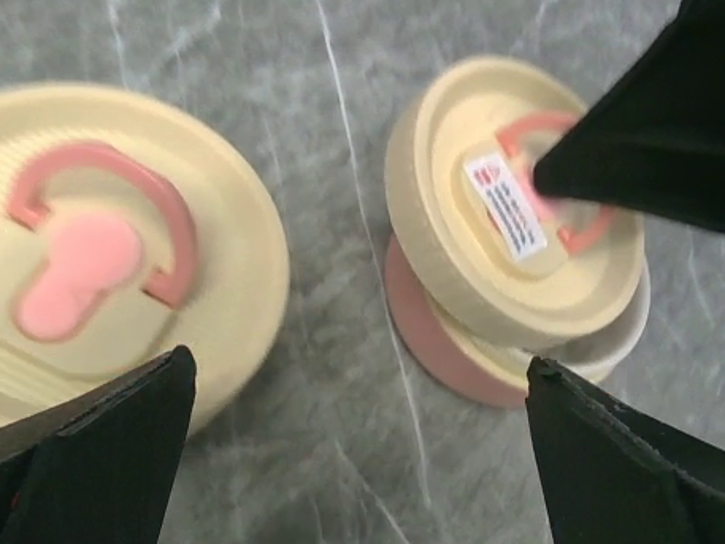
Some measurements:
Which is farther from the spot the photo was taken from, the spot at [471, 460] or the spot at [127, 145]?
The spot at [471, 460]
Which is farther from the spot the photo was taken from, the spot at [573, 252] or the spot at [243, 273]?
The spot at [573, 252]
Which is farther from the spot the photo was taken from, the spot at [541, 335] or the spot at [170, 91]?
The spot at [170, 91]
